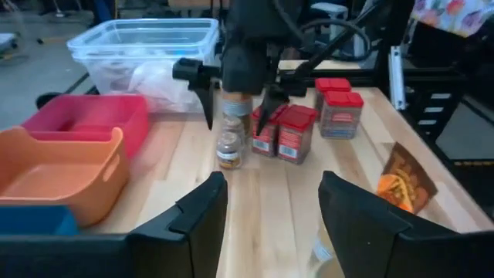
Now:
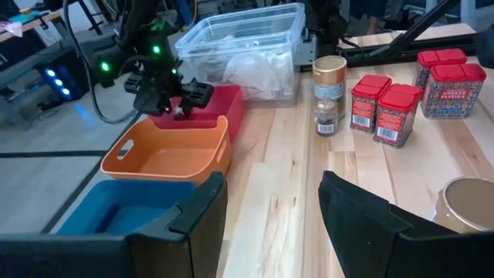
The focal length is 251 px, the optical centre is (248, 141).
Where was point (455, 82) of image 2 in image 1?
[343, 107]
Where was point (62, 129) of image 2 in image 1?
out of view
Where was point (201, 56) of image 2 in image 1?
[103, 60]
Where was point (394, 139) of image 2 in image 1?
[294, 156]
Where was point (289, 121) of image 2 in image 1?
[198, 136]
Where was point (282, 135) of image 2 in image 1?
[188, 151]
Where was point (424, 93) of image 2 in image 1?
[321, 115]
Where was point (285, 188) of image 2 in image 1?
hidden
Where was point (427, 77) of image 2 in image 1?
[322, 101]
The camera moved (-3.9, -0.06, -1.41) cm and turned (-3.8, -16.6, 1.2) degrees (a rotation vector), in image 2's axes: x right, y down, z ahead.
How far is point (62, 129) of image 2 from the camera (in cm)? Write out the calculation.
In image 1: out of view, so can't triangulate
Depth ≈ 266.0 cm
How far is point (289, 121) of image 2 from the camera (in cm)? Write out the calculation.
In image 1: (198, 136)
Lens distortion: small
Corrected for the turn = (198, 136) rotated by (3.8, 16.6, -1.2) degrees = (271, 120)
Disparity in x = 271 - 289 = -18 px
Pixels from centre = 271 - 248 = 23 px
Depth = (focal length * move right - pixels from centre * move ahead) / disparity = (251 * (-3.9) - 23 * (-1.41)) / (-18) = (-978.9 - (-32.43)) / (-18) = -946.47 / (-18) = 52.6 cm
